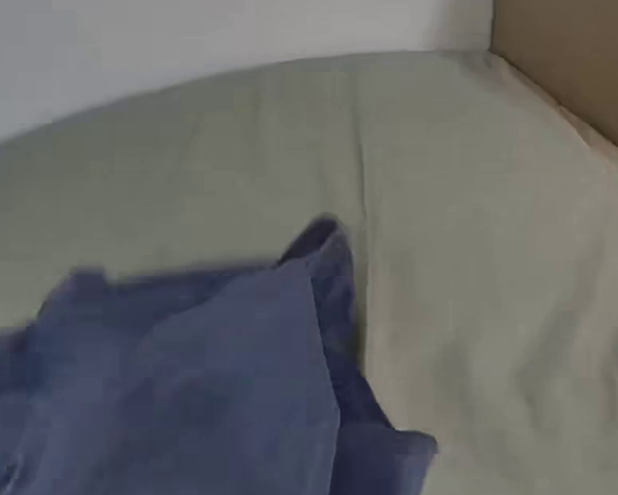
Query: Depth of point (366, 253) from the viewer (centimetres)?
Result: 34 centimetres.
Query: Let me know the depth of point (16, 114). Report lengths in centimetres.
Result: 71 centimetres.
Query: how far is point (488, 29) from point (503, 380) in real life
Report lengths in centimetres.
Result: 75 centimetres.
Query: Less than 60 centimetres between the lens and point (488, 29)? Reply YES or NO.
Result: NO.
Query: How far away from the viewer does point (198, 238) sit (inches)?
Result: 15 inches.
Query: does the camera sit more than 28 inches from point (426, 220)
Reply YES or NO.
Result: NO.
